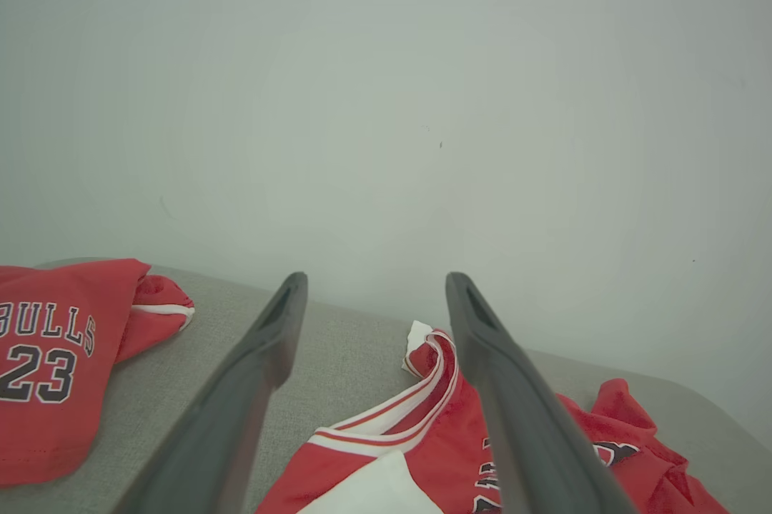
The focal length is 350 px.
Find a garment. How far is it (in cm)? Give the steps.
Location: (27, 330)
Edge pixels: (54, 269), (54, 477)
Apparent size = 477 - 269 = 208 px
Actual size ≈ 12.3 cm
Distance = focal length × actual size / apparent size = 350 × 12.3 / 208 = 20.7 cm
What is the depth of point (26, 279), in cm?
21.2
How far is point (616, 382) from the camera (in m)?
0.41
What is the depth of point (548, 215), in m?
0.59
